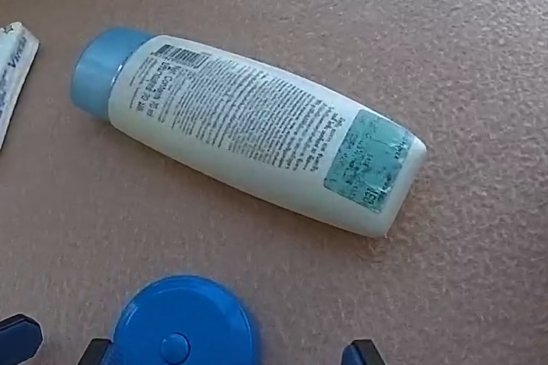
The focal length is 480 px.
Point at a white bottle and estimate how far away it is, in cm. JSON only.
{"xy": [255, 126], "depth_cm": 15.2}
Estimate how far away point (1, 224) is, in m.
0.21
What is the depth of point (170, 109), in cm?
16.6
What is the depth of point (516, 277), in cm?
13.2
